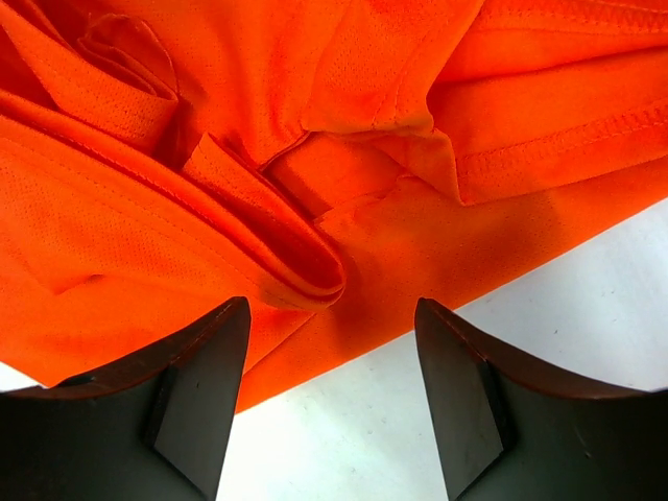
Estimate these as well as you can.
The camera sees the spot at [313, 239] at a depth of 16.5 centimetres.
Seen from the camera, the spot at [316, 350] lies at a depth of 19.0 centimetres.
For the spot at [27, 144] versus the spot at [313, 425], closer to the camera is the spot at [27, 144].
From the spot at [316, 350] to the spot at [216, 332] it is 8.8 centimetres.
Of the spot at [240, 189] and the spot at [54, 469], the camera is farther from the spot at [240, 189].
